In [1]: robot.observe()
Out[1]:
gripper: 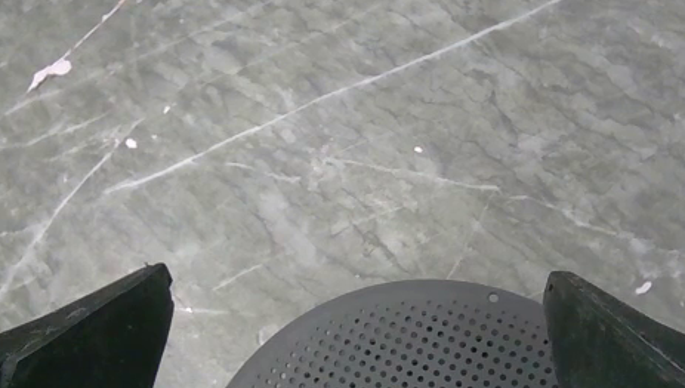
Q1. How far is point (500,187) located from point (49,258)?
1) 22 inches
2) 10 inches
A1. 2)

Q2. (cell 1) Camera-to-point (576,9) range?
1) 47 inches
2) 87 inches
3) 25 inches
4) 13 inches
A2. 4)

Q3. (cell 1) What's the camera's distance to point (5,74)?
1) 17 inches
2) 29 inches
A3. 1)

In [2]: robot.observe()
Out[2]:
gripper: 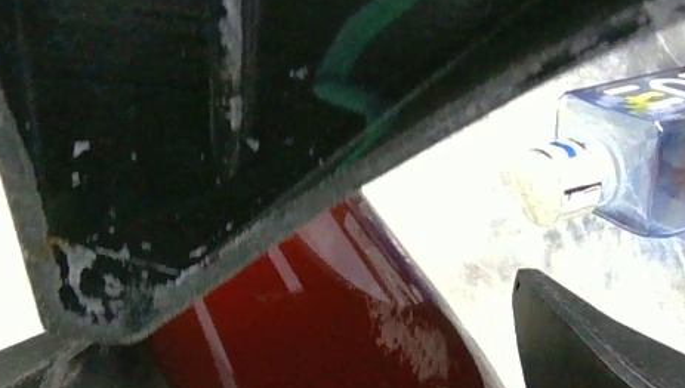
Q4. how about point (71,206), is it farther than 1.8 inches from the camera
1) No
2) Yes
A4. 2)

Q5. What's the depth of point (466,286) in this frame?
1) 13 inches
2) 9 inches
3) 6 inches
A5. 1)

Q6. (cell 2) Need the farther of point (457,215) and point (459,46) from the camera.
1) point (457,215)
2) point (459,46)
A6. 1)

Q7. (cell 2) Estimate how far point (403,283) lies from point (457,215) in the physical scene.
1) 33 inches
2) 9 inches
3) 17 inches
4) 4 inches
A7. 2)

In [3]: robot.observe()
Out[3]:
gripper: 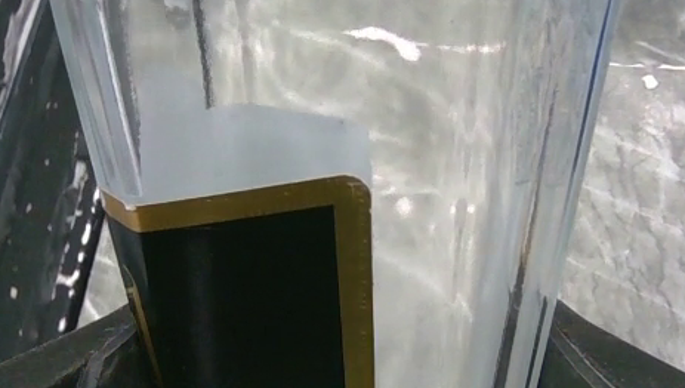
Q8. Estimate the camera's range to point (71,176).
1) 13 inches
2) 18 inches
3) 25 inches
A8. 1)

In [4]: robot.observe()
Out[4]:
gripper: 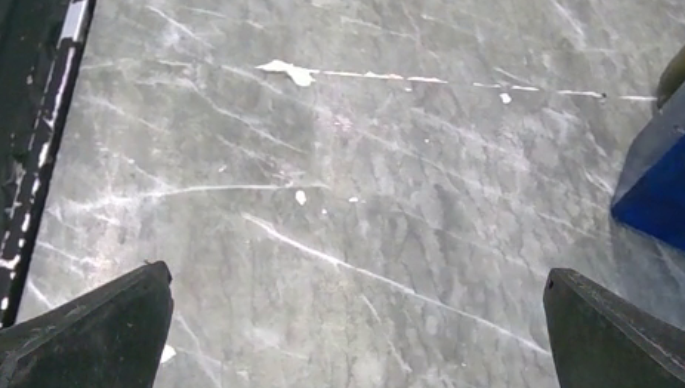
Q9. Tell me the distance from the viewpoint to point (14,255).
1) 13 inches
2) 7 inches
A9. 1)

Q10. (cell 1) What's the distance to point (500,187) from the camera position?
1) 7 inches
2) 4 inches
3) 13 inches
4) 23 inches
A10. 3)

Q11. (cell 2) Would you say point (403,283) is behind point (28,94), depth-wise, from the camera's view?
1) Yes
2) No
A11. 1)

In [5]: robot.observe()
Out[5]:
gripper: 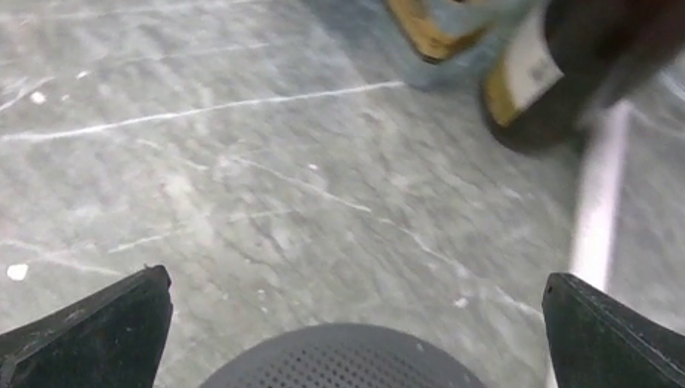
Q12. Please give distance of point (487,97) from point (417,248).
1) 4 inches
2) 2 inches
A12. 1)

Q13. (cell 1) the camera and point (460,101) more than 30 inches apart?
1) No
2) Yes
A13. 1)

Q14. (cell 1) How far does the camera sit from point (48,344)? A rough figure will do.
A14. 4 inches.

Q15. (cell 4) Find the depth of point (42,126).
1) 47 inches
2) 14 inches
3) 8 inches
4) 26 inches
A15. 2)

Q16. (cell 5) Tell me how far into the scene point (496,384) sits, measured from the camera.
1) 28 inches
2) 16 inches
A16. 2)

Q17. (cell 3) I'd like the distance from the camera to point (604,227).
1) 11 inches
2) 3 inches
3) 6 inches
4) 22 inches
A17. 1)

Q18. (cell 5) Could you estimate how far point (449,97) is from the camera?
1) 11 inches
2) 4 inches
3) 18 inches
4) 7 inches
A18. 3)

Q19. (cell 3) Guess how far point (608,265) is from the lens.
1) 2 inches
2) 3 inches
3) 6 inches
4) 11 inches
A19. 4)

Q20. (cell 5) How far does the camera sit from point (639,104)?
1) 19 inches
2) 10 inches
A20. 1)

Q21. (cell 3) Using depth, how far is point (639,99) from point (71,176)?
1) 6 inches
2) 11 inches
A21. 2)

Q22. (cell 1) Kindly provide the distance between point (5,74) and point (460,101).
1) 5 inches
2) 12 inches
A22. 2)

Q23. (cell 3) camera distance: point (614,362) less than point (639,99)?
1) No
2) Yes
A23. 2)

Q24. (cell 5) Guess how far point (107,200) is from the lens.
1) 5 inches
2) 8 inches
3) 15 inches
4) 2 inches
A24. 3)

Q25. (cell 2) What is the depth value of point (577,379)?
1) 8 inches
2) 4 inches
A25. 2)

